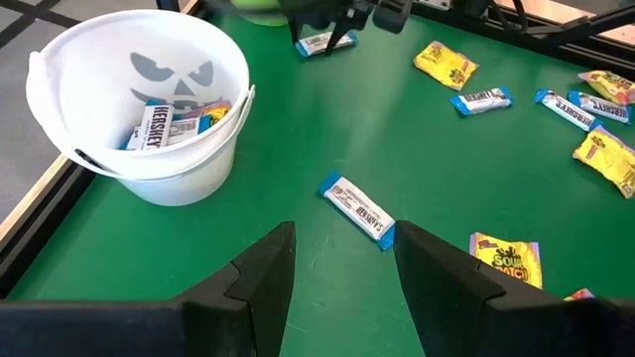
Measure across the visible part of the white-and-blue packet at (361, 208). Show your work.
Real span ≈ 3.1 cm
Opposite edges: (351, 221), (370, 199)
Apparent span = √((370 - 351)² + (221 - 199)²) = 29 px
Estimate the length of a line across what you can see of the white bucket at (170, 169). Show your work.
Real span ≈ 15.2 cm
Opposite edges: (29, 63), (240, 131)
Apparent span = √((240 - 29)² + (131 - 63)²) = 222 px
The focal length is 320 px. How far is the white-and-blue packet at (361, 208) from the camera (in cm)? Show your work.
Depth = focal length × real span / apparent span = 320 × 3.1 / 29 = 34.2 cm
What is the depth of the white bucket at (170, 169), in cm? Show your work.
Depth = focal length × real span / apparent span = 320 × 15.2 / 222 = 21.9 cm
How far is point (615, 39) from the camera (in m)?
0.547
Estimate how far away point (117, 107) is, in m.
0.303
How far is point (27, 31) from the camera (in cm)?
147.2
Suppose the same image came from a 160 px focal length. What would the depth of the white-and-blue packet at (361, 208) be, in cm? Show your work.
Depth = focal length × real span / apparent span = 160 × 3.1 / 29 = 17.1 cm
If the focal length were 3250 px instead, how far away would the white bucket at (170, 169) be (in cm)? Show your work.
Depth = focal length × real span / apparent span = 3250 × 15.2 / 222 = 222.5 cm
